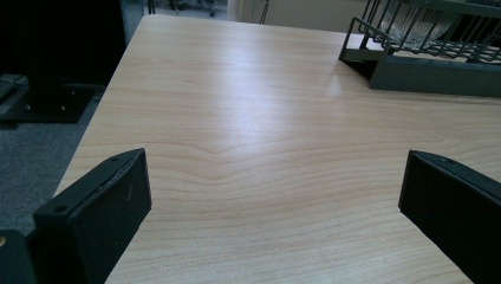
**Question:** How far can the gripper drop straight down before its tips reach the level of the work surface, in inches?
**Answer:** around 2.1 inches

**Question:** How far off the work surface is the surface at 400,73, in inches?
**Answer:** around 0.9 inches

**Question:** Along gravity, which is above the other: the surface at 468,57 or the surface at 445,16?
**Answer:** the surface at 445,16

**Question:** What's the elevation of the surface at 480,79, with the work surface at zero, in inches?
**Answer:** around 0.9 inches

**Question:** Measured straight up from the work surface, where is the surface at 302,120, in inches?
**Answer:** around 0.0 inches

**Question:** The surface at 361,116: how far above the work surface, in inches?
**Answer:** around 0.0 inches

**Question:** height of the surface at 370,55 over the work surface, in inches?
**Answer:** around 1.2 inches

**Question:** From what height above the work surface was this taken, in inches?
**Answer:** around 5.0 inches

